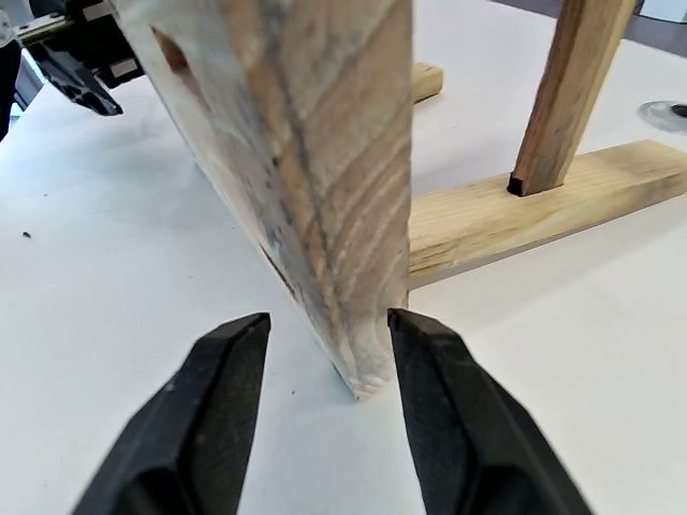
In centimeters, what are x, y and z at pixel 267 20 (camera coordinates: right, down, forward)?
(-1.0, -3.7, 4.5)

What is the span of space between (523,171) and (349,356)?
0.131m

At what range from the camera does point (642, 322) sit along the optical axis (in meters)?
0.144

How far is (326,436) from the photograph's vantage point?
0.392 ft

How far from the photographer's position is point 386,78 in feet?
0.190

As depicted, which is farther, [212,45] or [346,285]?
[346,285]

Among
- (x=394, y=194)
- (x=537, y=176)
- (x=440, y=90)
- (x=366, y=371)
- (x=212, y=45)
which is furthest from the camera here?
(x=440, y=90)

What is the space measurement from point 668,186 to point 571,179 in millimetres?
60

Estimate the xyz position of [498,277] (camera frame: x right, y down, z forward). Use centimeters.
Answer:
(8.3, -0.5, 16.7)

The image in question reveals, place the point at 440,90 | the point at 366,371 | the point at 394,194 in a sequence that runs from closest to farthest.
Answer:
the point at 394,194 < the point at 366,371 < the point at 440,90

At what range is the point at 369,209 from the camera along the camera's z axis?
7.2 cm

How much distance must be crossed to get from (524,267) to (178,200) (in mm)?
227

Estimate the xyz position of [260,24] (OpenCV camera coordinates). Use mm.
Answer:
(-11, -36, 45)

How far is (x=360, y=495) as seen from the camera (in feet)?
0.354

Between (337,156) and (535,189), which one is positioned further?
(535,189)

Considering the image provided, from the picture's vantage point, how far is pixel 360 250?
0.078m

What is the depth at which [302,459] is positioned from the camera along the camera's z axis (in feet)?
0.375

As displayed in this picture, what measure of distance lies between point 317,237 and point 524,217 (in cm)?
13.2

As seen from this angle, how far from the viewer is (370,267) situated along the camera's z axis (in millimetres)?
85

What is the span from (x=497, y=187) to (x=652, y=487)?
0.138 meters

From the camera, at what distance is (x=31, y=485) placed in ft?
0.392

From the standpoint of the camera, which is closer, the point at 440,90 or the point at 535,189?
the point at 535,189

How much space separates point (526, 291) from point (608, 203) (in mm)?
67
